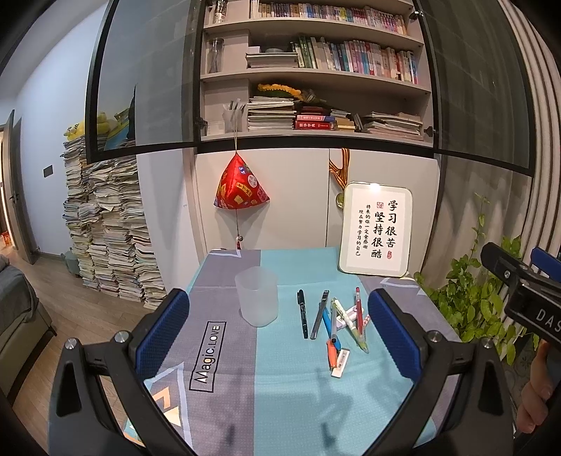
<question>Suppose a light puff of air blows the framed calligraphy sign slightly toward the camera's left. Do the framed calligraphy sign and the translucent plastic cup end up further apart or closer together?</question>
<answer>closer together</answer>
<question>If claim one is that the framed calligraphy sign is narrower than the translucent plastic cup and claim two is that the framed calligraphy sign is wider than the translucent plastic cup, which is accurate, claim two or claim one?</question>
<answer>claim two</answer>
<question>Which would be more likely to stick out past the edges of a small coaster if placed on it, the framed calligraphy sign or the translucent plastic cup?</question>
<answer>the framed calligraphy sign</answer>
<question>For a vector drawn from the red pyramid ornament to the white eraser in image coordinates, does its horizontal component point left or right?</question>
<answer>right</answer>
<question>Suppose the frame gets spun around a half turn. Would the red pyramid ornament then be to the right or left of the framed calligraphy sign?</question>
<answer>right</answer>
